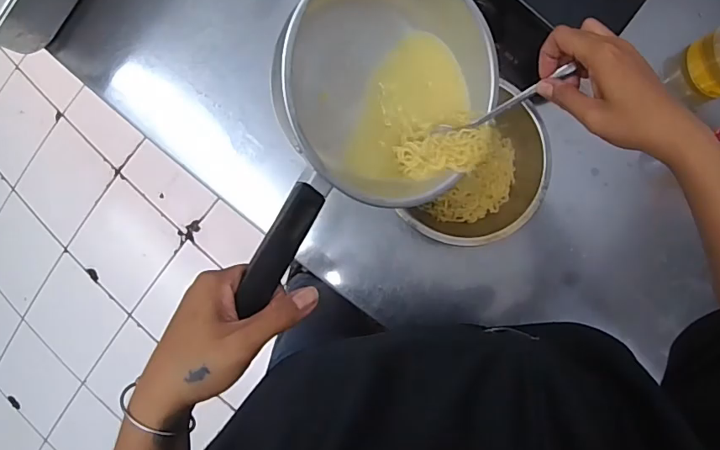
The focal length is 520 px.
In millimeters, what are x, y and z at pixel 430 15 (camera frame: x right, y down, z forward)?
(61, -184, 425)

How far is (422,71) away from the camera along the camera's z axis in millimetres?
433

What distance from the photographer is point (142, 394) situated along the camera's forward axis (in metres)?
0.30

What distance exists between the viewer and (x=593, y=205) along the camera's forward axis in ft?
1.86

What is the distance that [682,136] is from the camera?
1.027 ft

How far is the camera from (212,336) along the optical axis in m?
0.30

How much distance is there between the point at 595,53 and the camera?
334 millimetres

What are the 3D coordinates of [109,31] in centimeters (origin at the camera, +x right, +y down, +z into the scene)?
(-33.0, -25.5, 58.9)

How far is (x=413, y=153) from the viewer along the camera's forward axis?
0.43 meters

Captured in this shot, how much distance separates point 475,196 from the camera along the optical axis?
531 mm

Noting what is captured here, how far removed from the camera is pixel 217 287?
0.33m

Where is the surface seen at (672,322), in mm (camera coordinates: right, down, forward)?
(400, 124, 567)
